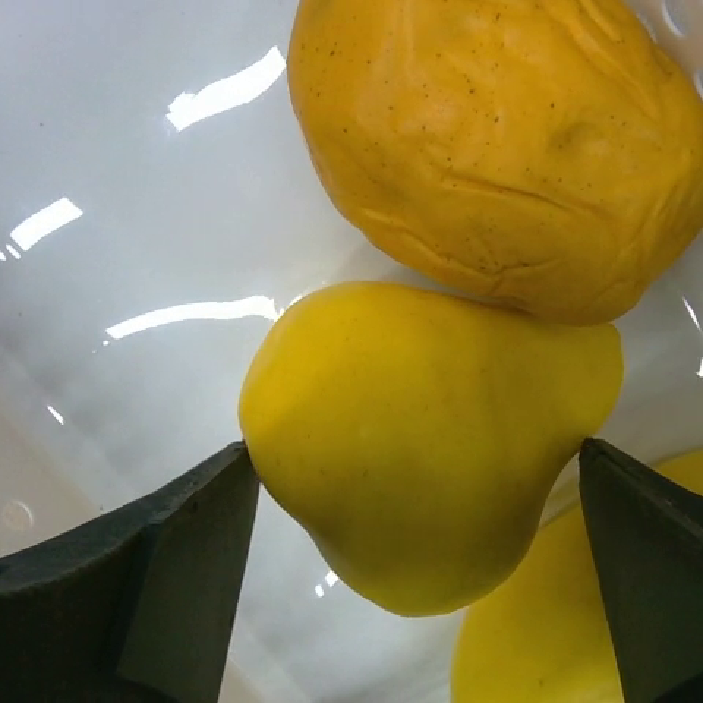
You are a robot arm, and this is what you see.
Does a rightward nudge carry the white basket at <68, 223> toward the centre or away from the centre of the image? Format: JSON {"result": "toward the centre"}
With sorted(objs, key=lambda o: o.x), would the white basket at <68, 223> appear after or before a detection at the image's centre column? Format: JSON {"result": "before"}
